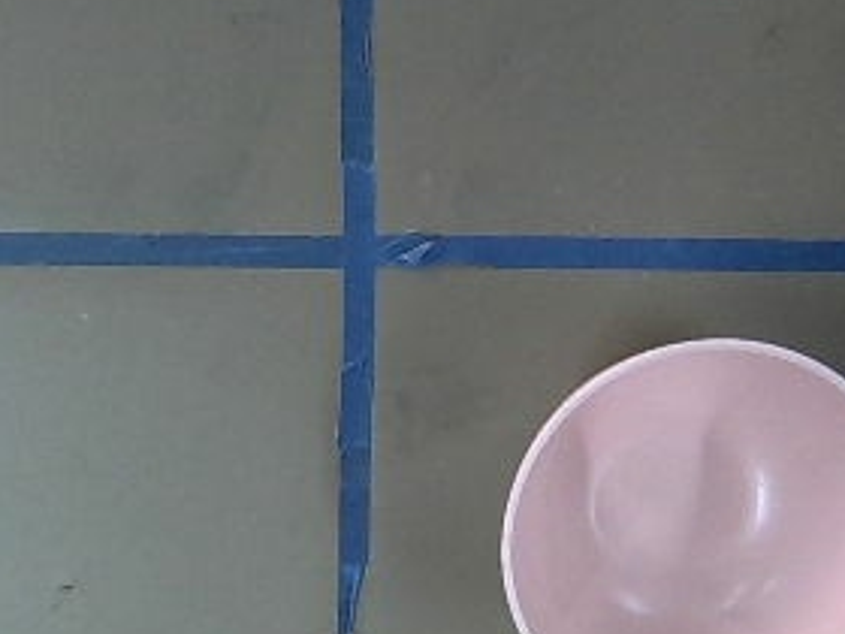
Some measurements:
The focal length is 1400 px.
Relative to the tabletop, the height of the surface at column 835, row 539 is 0.03 meters.
